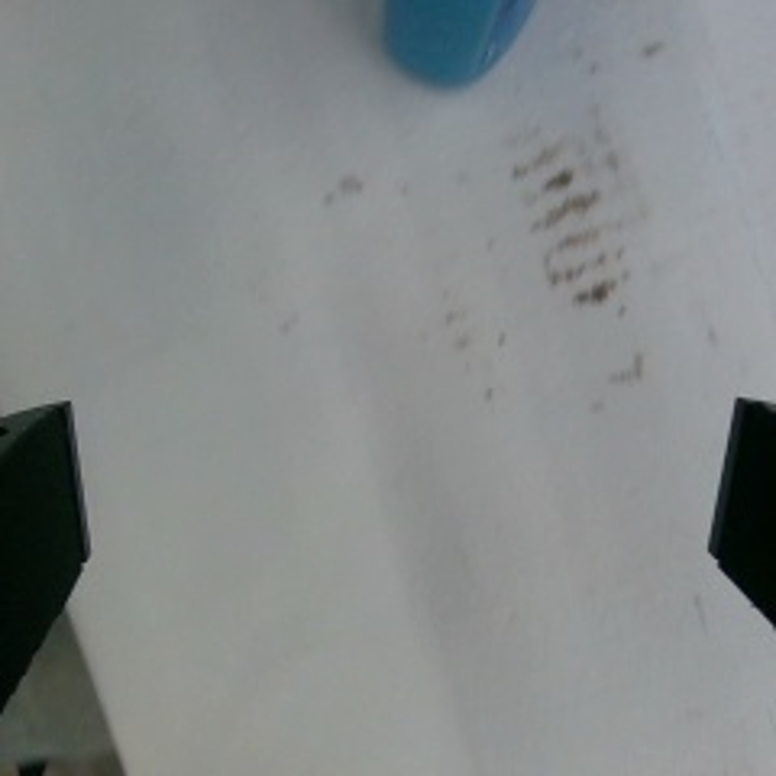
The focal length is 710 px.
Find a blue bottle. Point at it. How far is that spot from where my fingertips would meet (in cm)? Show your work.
Where the fingertips would meet: pixel (378, 428), depth ≈ 11.2 cm
Blue bottle: pixel (451, 37), depth ≈ 23.1 cm
Forward = object depth − fingertip depth = 23.1 − 11.2 = 11.9 cm
Right of the fingertips ≈ 3.4 cm
Down from the fingertips ≈ -12.2 cm
Straight-line distance = √(forward² + right² + down²) = √(11.9² + 3.4² + (-12.2)²) = 17.4 cm
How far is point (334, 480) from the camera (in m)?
0.274
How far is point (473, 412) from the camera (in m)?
0.270
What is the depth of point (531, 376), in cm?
26.9
